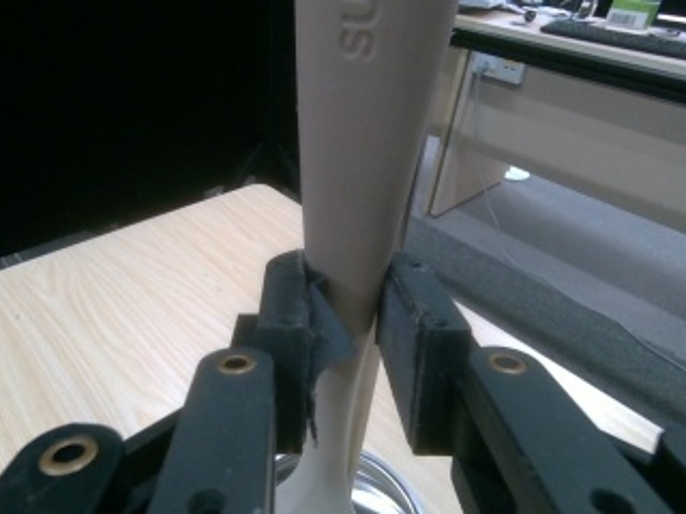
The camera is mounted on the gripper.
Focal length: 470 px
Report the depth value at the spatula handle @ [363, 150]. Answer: 75 millimetres
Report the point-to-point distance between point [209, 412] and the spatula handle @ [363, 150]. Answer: 45 millimetres
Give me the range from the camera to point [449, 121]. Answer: 1859 millimetres
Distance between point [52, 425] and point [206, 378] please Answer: 401 millimetres
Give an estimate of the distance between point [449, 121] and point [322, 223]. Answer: 1894 millimetres
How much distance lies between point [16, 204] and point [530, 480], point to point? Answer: 883 millimetres
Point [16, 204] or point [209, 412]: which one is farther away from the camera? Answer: Point [16, 204]
